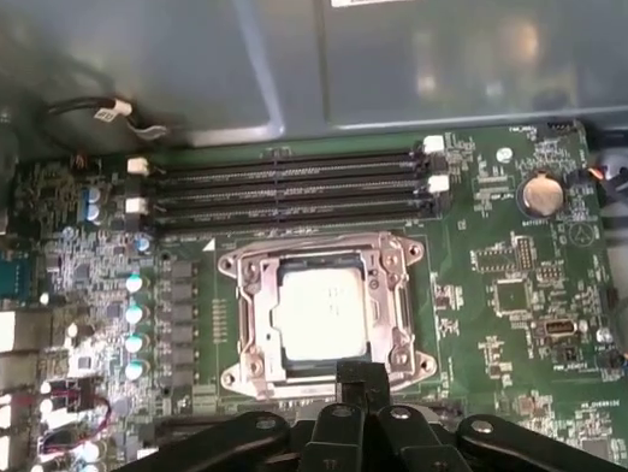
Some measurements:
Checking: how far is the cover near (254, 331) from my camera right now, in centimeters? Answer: 22.9 cm, roughly.
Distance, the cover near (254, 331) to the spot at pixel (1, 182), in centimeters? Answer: My estimate is 14.8 cm.
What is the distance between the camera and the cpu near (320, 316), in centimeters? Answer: About 22.6 cm from the camera.
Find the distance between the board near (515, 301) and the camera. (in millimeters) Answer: Roughly 230 mm from the viewpoint.
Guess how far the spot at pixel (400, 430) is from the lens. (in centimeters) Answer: It's roughly 10.8 cm from the lens.
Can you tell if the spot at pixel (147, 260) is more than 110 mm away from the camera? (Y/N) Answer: Y
